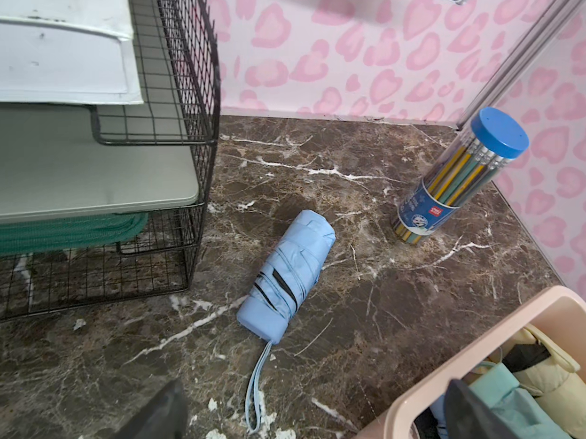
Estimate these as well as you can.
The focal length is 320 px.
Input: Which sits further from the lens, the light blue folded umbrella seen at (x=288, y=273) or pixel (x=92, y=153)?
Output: The light blue folded umbrella seen at (x=288, y=273), it's more distant.
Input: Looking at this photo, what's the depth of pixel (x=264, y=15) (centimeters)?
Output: Approximately 46.1 centimeters.
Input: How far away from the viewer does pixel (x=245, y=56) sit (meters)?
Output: 0.503 meters.
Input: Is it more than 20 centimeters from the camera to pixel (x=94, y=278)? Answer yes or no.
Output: Yes
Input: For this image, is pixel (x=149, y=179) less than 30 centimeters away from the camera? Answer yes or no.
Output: Yes
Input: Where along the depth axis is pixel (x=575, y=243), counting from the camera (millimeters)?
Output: 610 millimeters from the camera.
